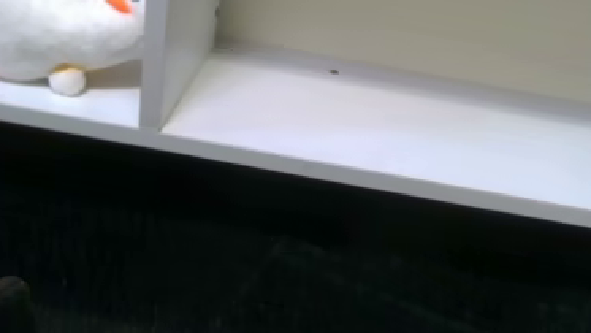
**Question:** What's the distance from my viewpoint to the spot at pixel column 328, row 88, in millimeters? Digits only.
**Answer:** 424

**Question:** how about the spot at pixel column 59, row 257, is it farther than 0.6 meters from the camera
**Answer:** No

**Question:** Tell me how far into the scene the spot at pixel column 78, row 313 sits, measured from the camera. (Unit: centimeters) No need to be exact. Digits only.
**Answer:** 30

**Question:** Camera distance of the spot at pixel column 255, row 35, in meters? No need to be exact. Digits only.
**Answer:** 0.48

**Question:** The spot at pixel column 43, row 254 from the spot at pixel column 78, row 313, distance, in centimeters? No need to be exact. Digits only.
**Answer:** 6

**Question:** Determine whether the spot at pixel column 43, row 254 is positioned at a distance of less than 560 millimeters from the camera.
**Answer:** Yes

